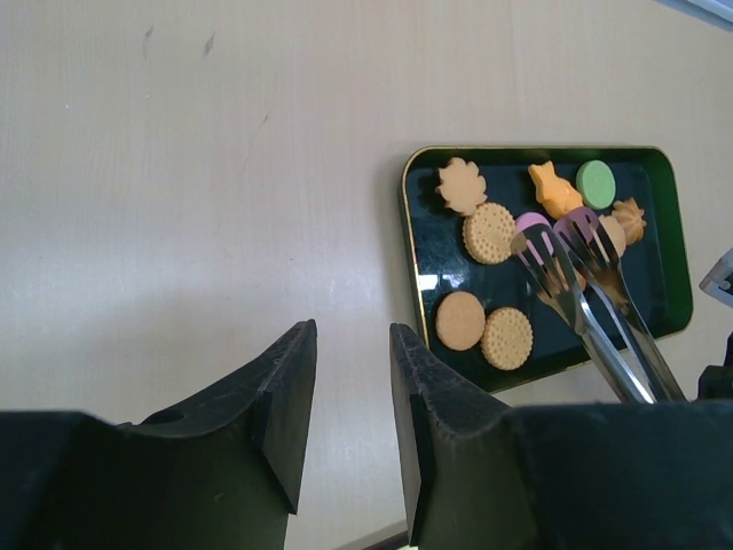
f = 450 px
**Distance from the surface at 600,181 to the surface at 686,193? (Unit: centimetres)**
That's roughly 14.8 cm.

**Which is the closer of the two, the surface at 363,424 or the surface at 588,109?**
The closer one is the surface at 363,424.

**What is the depth value of the surface at 438,527? (Unit: centimetres)**
Estimated at 6.1 cm.

**What's the distance to the surface at 600,181 from the camera position? (Unit: centimetres)**
Depth: 38.0 cm.

**What's the as-the-crow-flies distance from the surface at 438,527 to the surface at 588,109? (Unit: centimetres)**
My estimate is 43.3 cm.

